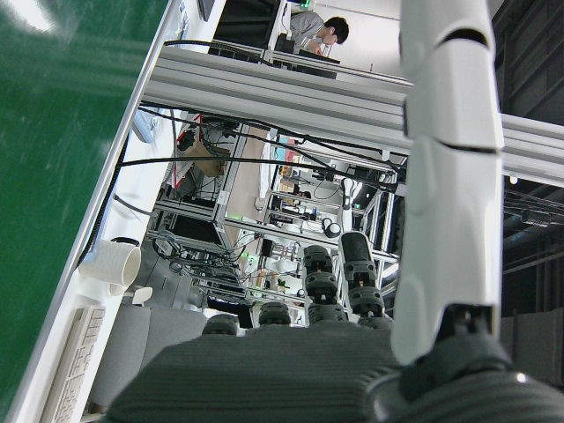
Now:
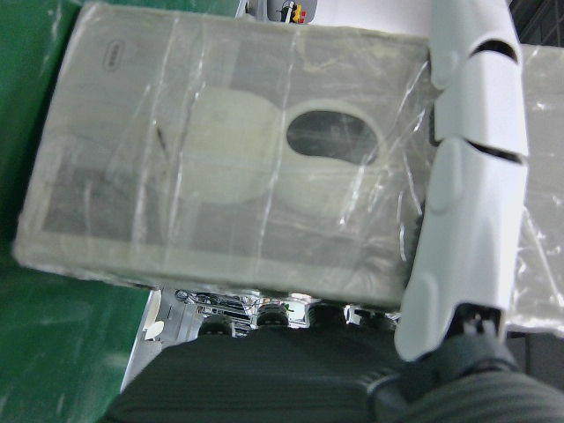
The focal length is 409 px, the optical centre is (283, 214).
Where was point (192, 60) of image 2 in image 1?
out of view
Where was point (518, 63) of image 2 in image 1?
moved
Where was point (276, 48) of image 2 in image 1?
out of view
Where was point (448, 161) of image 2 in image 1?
moved
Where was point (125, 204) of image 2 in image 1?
out of view
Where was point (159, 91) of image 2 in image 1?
out of view
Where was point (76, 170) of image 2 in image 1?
out of view
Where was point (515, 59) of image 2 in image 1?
moved
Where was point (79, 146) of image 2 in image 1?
out of view
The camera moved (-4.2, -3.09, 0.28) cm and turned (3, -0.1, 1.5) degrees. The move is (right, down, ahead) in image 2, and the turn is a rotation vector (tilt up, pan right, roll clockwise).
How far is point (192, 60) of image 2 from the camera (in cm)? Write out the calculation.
Match in image 1: out of view, so can't triangulate
Depth by eye ≈ 10.7 cm
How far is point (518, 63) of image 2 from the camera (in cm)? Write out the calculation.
Match in image 1: it moved, so can't triangulate
Depth by eye ≈ 8.1 cm
